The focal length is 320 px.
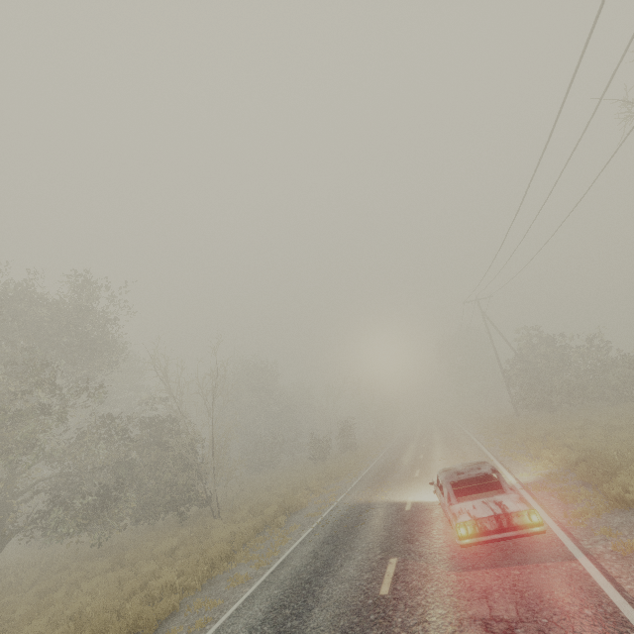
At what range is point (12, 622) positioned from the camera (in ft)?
31.2

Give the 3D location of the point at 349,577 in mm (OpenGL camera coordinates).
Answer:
(721, -5826, -7102)

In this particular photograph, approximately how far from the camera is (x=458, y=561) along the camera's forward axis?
21.8 ft

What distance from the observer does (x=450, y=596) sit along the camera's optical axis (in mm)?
5543

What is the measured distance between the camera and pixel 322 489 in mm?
18562

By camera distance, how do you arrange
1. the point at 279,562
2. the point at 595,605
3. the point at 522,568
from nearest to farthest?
the point at 595,605
the point at 522,568
the point at 279,562

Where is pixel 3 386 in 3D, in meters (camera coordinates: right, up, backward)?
(-14.26, -3.18, -14.42)

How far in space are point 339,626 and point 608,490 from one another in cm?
747

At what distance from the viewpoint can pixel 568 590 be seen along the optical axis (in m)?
5.10

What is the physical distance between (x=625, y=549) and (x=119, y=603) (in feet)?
40.3

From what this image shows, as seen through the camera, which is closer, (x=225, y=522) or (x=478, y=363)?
(x=225, y=522)

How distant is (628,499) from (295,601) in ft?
27.1

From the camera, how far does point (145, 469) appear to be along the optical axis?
18266mm

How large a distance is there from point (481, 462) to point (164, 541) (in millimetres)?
14877

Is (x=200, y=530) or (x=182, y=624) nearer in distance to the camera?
(x=182, y=624)

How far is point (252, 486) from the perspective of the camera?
25.1 m

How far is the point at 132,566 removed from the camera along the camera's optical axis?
1254cm

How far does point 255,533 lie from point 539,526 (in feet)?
34.5

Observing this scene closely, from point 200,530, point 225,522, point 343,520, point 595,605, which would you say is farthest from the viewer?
point 225,522

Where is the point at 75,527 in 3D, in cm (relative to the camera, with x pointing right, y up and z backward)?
(-1059, -924, -1392)

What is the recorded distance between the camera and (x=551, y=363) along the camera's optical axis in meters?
25.5

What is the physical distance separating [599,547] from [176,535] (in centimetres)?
1538

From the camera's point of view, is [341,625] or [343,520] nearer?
[341,625]
